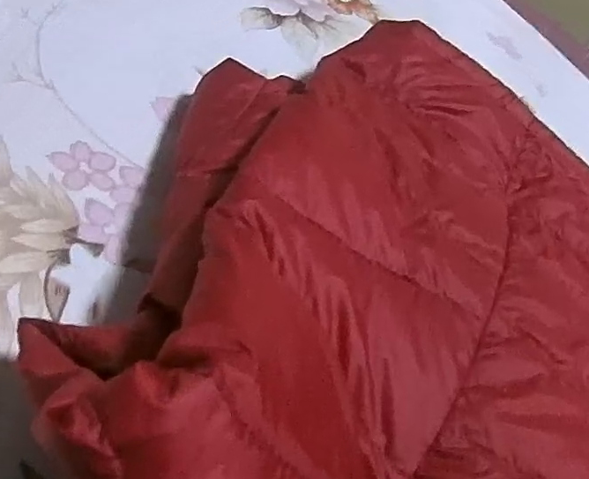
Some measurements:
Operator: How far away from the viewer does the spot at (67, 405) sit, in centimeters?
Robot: 11.2 cm
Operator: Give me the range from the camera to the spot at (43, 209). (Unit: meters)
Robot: 0.183 m
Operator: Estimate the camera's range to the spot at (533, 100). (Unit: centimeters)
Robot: 51.5 cm
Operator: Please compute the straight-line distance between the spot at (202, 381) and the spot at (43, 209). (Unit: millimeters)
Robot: 94 mm
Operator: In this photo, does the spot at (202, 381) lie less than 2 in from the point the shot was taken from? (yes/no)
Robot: no
